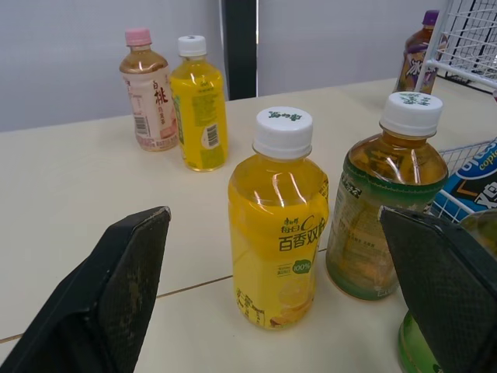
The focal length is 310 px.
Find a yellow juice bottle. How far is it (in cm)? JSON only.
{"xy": [278, 233], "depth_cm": 16.7}
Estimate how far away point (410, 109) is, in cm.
16.8
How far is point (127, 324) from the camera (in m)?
0.066
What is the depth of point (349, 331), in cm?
23.0
